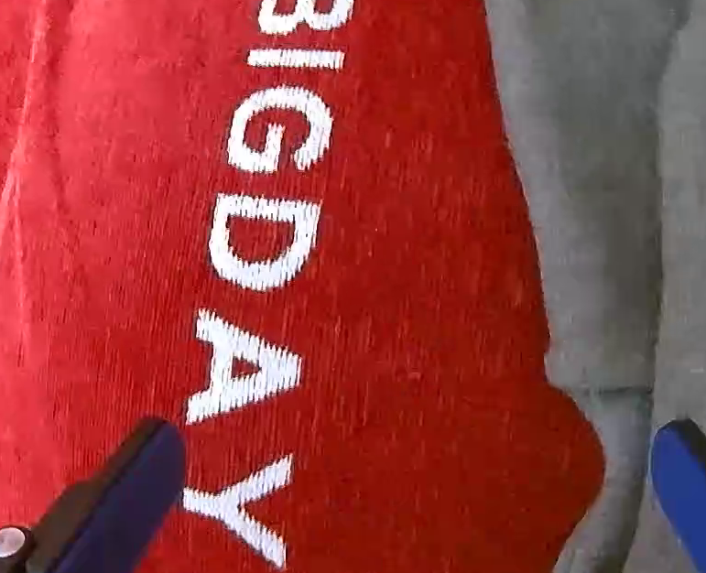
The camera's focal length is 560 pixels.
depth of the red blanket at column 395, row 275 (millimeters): 160
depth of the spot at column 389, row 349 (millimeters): 157
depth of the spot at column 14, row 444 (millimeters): 184
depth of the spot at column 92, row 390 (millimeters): 173
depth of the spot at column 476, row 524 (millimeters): 146
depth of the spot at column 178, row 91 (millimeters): 185
